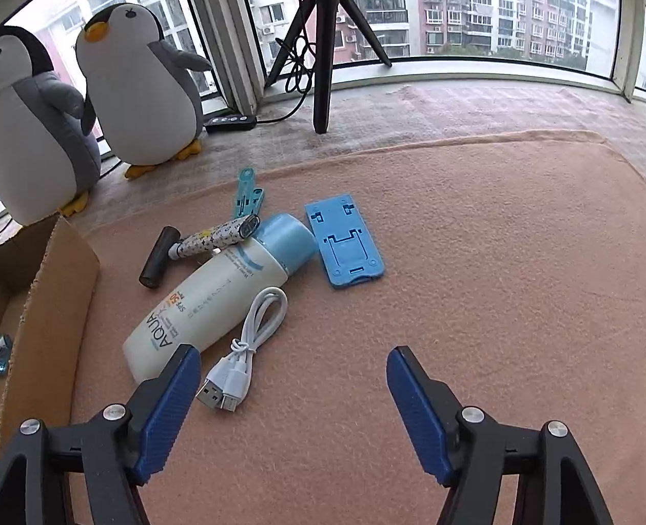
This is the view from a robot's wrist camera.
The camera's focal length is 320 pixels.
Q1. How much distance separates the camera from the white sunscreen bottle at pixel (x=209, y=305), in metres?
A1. Approximately 0.174 metres.

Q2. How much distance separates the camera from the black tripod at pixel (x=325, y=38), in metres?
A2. Approximately 0.274 metres.

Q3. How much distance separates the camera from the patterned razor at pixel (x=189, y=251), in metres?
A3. Approximately 0.213 metres.

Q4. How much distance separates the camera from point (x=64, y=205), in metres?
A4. Approximately 0.306 metres.

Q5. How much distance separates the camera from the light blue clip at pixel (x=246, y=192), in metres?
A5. Approximately 0.241 metres.

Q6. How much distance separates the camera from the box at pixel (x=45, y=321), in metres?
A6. Approximately 0.147 metres.

